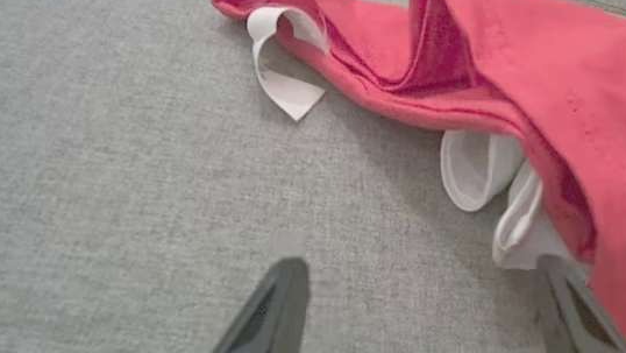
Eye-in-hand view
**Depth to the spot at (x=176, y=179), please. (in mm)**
165mm

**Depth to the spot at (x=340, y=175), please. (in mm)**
175mm

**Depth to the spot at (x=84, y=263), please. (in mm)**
141mm

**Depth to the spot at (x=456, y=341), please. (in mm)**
136mm

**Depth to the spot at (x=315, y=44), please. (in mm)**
204mm

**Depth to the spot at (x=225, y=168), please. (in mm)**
171mm

